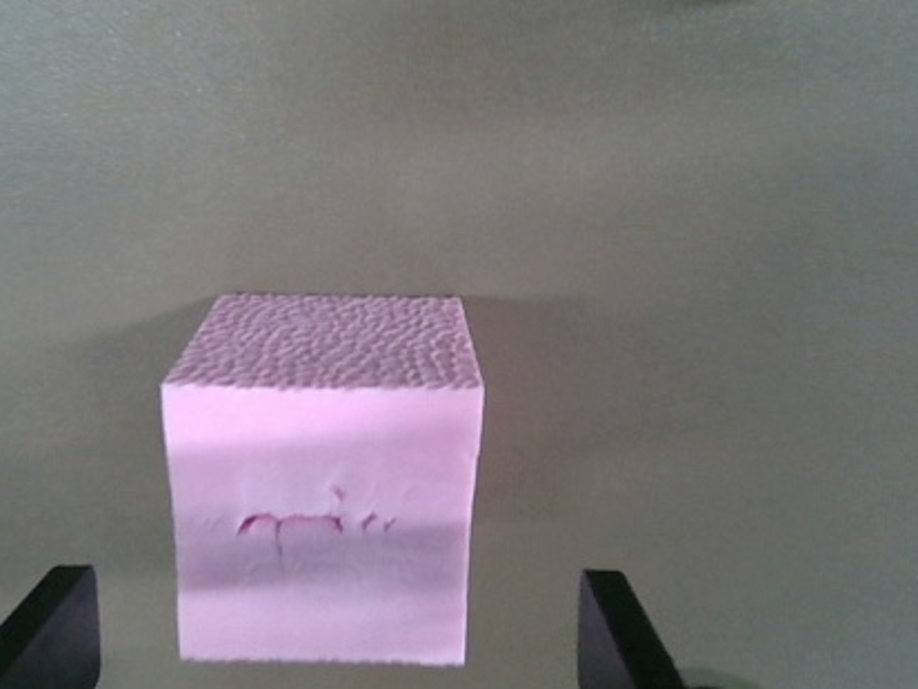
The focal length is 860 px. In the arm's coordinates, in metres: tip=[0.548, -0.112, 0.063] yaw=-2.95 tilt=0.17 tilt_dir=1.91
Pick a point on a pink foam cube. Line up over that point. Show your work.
Pink foam cube: at (323, 474)
Where the gripper would land: (339, 588)
Error right in the image ≈ -0.002 m
Error up in the image ≈ 0.026 m
Image right, in the arm's axes = (cos(yaw), sin(yaw)) = (cos(-2.95), sin(-2.95)) = (-0.982, -0.190)
Image up, in the arm's axes = (-sin(yaw), cos(yaw)) = (0.190, -0.982)
Move = error right × image right + error up × image up = -0.002 × (-0.982, -0.190) + 0.026 × (0.190, -0.982) = (0.007, -0.025) m
Target = tip + move = (0.548, -0.112) + (0.007, -0.025) = (0.555, -0.137) m
Distance to move = √(0.007² + (-0.025)²) = 0.026 m
Lined up already (within 0.02 m)? 0.026 ≥ 0.02, so no
